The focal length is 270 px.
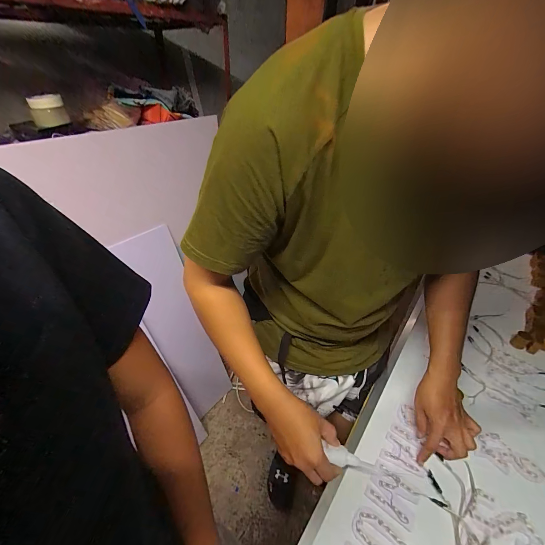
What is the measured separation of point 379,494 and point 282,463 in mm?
806

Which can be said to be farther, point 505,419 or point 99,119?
point 99,119

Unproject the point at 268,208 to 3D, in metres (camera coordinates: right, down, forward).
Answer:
(-0.005, -0.074, 0.316)

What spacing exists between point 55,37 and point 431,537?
6.645ft

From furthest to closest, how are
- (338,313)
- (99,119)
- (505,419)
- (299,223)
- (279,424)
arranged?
(99,119)
(505,419)
(338,313)
(279,424)
(299,223)

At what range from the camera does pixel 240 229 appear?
34.0cm

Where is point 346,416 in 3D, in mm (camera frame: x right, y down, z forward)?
(200, 388, 738)

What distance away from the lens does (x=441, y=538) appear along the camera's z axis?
44.7 centimetres

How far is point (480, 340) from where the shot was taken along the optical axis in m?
0.760

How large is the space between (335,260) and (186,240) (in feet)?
0.675

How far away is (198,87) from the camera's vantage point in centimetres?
163.9

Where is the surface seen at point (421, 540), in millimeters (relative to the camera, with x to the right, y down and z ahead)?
(242, 435, 445)

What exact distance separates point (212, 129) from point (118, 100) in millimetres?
510

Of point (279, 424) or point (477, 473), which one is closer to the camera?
point (279, 424)

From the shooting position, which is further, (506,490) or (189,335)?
(189,335)

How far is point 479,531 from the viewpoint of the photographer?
0.453 m

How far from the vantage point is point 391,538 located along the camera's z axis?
44.6 centimetres

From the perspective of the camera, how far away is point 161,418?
340 mm

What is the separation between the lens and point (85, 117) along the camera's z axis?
1.046 meters

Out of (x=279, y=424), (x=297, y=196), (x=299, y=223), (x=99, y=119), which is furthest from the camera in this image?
(x=99, y=119)

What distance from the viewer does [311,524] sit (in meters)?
0.463

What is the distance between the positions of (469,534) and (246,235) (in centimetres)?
60.4

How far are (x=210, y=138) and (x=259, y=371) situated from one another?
93.7cm
